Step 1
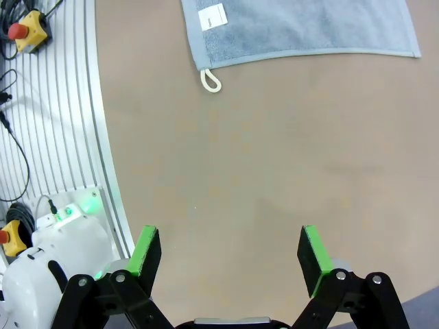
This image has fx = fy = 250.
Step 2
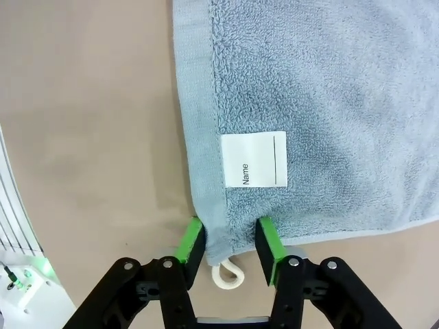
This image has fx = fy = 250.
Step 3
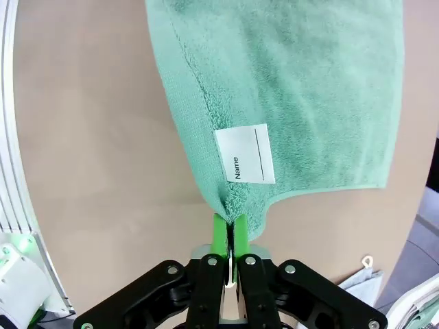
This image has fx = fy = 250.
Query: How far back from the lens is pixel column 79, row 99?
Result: Approximately 21.1 centimeters.
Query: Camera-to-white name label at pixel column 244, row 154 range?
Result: I'd say 14.2 centimeters.
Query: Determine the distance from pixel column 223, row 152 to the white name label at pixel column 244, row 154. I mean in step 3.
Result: About 1.4 centimeters apart.
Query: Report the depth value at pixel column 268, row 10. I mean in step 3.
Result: It's 20.6 centimeters away.
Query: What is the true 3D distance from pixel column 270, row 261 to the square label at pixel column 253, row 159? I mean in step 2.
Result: They're about 5.4 centimeters apart.
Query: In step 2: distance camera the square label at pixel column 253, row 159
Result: That's 13.4 centimeters.
